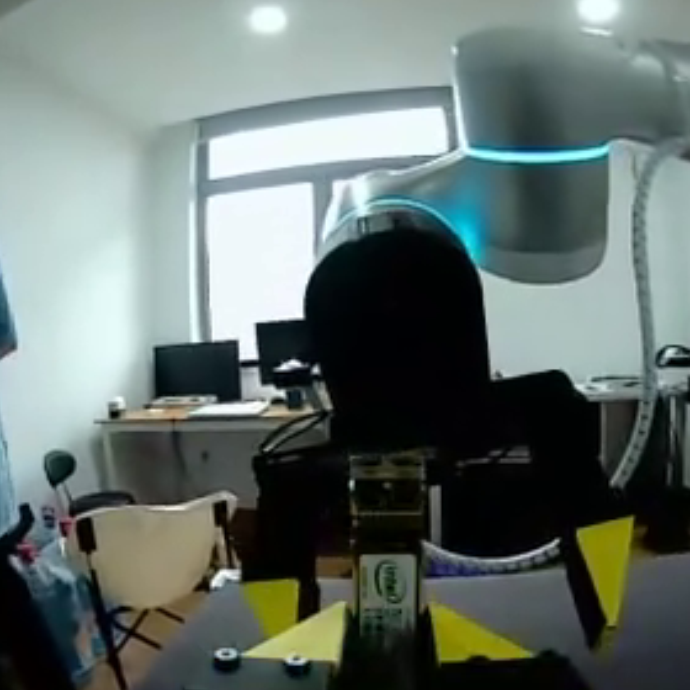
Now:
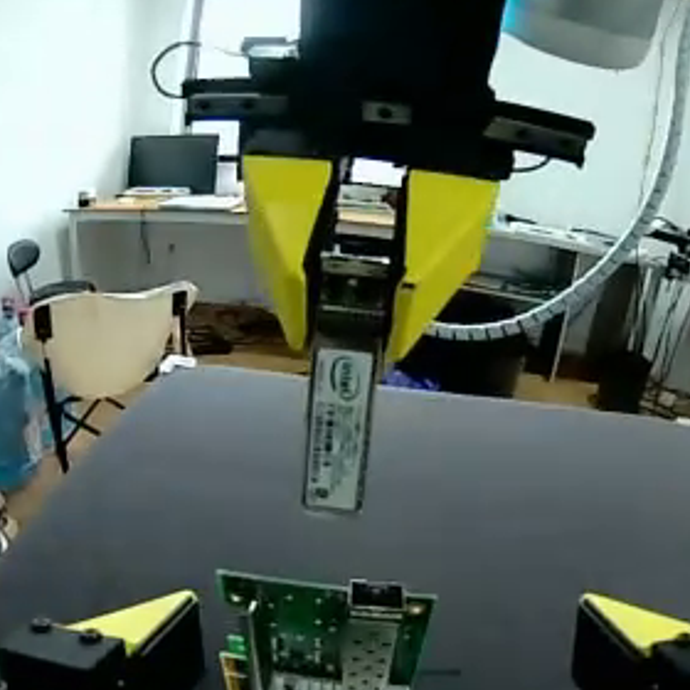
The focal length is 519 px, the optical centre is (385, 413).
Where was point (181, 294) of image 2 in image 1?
[221, 504]
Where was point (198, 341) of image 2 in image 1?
[242, 546]
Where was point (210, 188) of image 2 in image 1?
[236, 394]
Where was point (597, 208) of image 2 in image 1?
[608, 353]
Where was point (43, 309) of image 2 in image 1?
[85, 521]
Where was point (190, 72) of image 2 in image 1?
[201, 279]
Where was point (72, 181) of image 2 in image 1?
[98, 388]
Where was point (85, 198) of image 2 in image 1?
[115, 409]
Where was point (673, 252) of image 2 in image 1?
out of view
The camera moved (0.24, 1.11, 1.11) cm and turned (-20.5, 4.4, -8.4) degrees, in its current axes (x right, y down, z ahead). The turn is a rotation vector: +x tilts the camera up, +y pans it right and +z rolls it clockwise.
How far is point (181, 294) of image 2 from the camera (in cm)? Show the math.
Match in image 1: (221, 504)
Lens distortion: too large to triangulate
Estimated depth: about 128.7 cm
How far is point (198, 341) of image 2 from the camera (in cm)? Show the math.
Match in image 1: (242, 546)
Lens distortion: too large to triangulate
Estimated depth: about 267.8 cm
